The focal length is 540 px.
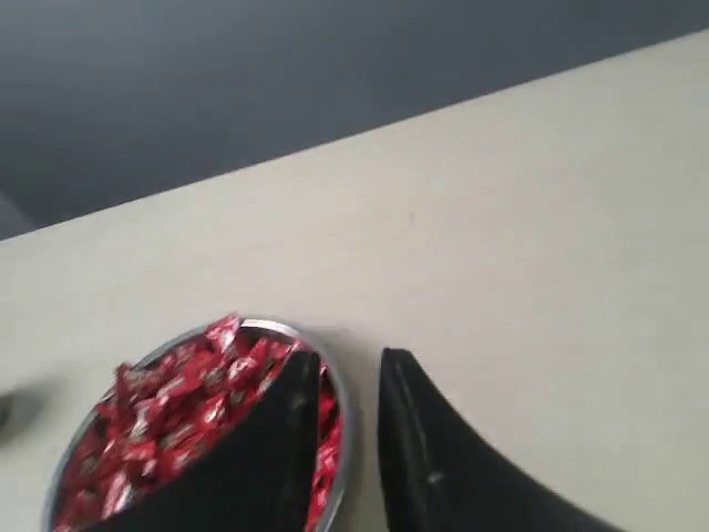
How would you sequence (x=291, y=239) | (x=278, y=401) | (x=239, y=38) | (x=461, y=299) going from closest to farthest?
(x=278, y=401) → (x=461, y=299) → (x=291, y=239) → (x=239, y=38)

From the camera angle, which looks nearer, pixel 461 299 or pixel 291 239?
pixel 461 299

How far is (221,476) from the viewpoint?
0.070 m

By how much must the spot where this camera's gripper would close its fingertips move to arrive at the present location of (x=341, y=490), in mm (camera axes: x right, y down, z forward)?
(-6, 111, 196)

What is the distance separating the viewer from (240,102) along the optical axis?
91.0 cm

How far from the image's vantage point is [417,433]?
82 mm

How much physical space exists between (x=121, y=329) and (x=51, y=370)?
0.075 meters

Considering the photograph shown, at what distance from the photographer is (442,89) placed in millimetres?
879

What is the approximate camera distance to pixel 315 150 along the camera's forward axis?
64.9cm

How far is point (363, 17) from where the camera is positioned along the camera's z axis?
2.626ft

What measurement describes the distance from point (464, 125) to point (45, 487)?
0.501 m

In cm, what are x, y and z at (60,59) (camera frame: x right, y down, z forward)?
(-46.0, -28.8, 86.9)

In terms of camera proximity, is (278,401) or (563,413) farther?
(563,413)

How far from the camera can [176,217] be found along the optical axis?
65.2 cm

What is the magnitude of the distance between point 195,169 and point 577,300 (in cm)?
79.7

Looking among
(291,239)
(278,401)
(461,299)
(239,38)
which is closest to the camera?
(278,401)

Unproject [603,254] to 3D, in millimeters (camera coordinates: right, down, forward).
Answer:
(185, 9, 405)

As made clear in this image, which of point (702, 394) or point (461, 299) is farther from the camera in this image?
point (461, 299)

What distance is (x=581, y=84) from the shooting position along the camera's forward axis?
561mm

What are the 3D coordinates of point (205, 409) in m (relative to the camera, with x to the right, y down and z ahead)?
(-0.107, 0.122, 0.401)

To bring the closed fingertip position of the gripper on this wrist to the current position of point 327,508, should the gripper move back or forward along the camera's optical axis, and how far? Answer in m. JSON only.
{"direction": "forward", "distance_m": 0.187}

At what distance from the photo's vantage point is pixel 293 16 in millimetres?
802

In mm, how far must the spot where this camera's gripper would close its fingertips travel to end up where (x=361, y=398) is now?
280

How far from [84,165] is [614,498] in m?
1.014

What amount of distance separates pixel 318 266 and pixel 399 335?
119mm

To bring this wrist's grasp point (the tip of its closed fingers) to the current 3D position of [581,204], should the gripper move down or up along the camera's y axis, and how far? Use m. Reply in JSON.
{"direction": "up", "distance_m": 0.063}
